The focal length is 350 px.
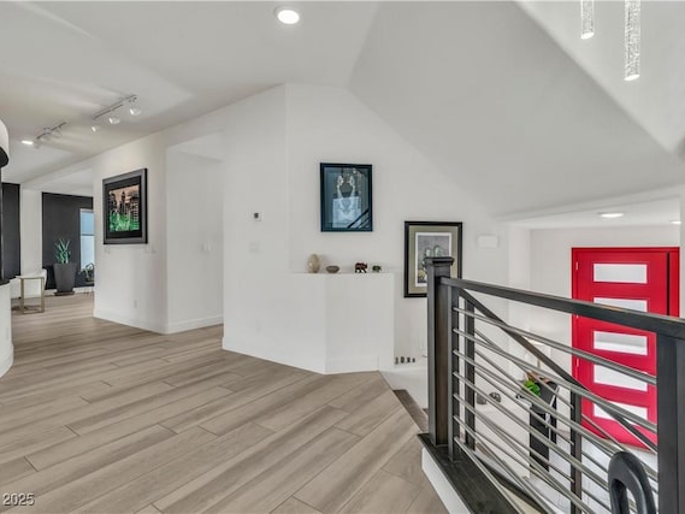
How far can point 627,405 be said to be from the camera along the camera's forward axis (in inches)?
166

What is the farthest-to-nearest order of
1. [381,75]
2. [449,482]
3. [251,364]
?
1. [251,364]
2. [381,75]
3. [449,482]

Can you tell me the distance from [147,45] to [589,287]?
543 centimetres

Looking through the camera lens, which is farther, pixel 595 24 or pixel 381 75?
pixel 381 75

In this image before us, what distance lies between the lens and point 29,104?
3.89m

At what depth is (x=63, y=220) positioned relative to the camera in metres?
9.00

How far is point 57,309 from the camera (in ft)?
22.0

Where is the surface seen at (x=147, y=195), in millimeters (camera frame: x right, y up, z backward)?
(-2690, 850, -4934)

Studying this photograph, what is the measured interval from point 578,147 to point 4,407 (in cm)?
441

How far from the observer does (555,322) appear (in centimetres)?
466

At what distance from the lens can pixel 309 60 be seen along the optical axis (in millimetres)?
3028

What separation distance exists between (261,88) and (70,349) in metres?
3.63

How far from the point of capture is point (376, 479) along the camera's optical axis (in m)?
1.76

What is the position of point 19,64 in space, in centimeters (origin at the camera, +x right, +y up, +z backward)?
(-274, 164, -306)

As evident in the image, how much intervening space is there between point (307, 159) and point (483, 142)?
1.61 metres

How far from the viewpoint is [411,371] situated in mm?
3407

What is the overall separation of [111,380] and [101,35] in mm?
2783

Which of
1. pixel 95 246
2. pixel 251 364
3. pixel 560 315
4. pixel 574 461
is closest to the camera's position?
pixel 574 461

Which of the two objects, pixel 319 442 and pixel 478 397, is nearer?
pixel 319 442

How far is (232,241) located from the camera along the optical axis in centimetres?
391

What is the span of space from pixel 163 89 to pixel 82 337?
10.9 feet

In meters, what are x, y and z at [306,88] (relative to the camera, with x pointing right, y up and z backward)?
(-0.35, 1.64, -3.43)

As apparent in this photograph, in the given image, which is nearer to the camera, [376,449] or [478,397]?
[376,449]
